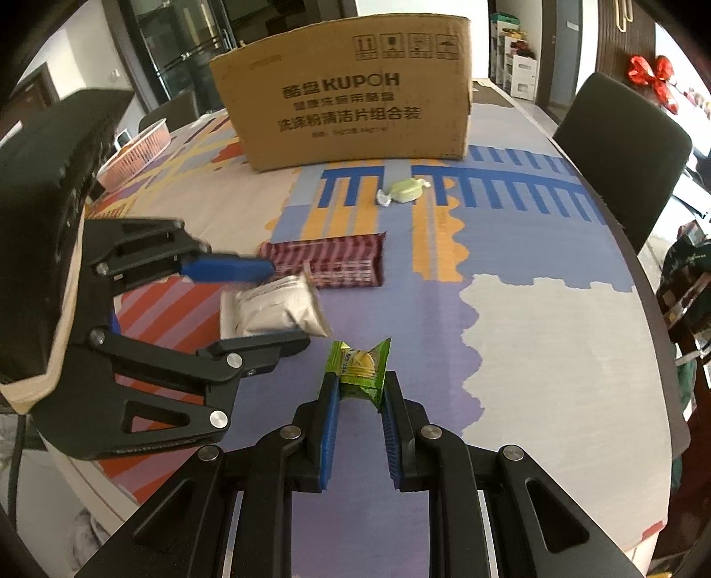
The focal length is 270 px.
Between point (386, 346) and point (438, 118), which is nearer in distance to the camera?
point (386, 346)

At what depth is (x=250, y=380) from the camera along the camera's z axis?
14.9 centimetres

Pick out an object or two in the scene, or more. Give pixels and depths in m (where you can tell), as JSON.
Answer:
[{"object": "maroon wrapper", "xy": [329, 262], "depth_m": 0.174}, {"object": "white pouch", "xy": [271, 307], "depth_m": 0.140}, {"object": "box", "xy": [347, 102], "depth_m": 0.190}, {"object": "pink basket", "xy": [133, 151]}, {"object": "green packet", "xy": [361, 367], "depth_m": 0.109}, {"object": "candy", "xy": [407, 189], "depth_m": 0.201}]

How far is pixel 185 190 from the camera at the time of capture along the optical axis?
0.300 meters

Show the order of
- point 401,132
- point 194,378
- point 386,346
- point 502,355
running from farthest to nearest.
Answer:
1. point 401,132
2. point 502,355
3. point 386,346
4. point 194,378

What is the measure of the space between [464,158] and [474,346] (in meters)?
0.198

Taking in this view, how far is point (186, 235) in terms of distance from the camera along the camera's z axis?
132 mm

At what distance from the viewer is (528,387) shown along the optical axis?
124 millimetres

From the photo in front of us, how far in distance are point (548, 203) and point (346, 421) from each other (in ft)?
0.775

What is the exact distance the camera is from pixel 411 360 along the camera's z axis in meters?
0.143

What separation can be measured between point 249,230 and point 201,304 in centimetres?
7.8

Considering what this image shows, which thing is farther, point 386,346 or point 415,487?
point 386,346

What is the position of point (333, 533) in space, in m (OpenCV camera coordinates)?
(-0.013, 0.110, 0.099)

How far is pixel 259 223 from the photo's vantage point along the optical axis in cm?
22.3

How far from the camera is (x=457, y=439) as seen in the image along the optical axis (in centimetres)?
6.8

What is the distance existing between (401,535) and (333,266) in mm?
158

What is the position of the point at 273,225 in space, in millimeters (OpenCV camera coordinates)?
(-73, -68, 217)

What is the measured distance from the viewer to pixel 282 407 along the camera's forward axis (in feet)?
0.455
